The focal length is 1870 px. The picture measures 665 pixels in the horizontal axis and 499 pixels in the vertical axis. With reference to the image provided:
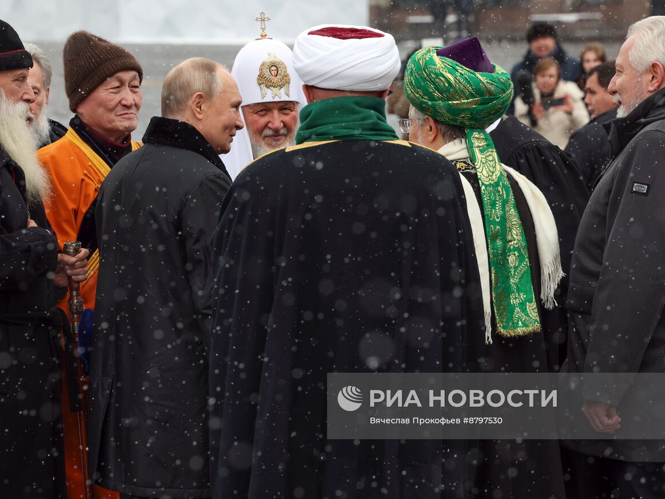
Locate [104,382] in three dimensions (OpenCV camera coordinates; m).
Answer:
(-0.92, 0.53, 7.54)

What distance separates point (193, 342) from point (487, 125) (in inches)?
57.2

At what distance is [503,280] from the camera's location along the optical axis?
6.67 meters

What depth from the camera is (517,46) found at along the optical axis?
26.7m

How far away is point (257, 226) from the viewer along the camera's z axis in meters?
5.32

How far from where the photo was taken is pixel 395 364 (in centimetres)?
534

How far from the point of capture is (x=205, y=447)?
24.3ft

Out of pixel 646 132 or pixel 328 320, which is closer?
pixel 328 320

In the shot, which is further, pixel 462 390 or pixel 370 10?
pixel 370 10

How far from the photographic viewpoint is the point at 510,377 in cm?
679

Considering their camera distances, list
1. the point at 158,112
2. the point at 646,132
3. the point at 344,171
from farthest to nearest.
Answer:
1. the point at 158,112
2. the point at 646,132
3. the point at 344,171

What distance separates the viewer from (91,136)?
31.5ft

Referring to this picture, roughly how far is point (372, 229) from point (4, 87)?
125 inches

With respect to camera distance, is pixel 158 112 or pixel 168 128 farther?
pixel 158 112

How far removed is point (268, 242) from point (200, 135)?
95.6 inches

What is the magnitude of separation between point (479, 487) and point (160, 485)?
142cm

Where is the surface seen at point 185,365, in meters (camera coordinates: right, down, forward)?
(-0.58, 0.46, 7.35)

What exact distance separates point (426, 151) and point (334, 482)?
0.99 m

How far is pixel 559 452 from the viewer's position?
6.85m

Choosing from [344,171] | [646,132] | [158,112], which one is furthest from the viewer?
[158,112]

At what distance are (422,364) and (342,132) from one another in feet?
2.29

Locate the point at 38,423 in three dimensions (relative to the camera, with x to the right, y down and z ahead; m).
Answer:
(-1.22, 0.72, 7.77)

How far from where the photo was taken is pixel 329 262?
5344mm
